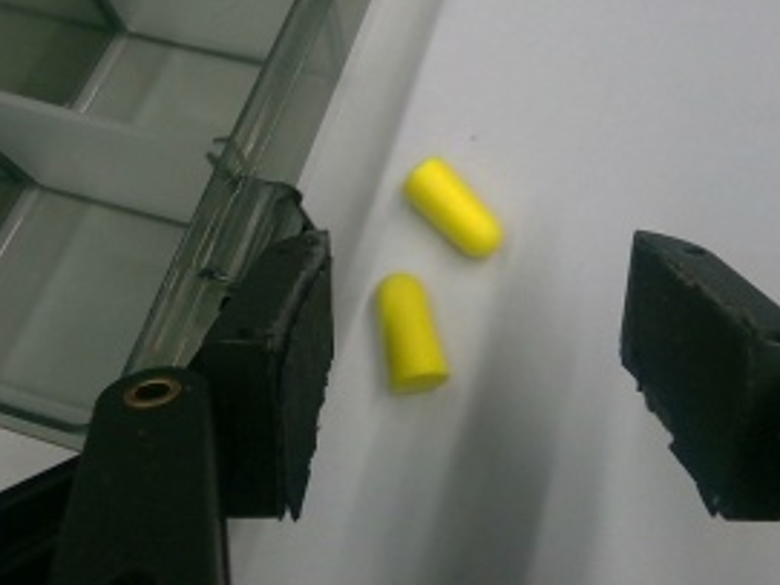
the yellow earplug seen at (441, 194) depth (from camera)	141 mm.
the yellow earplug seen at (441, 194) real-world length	25 mm.
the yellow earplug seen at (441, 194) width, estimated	10 mm.
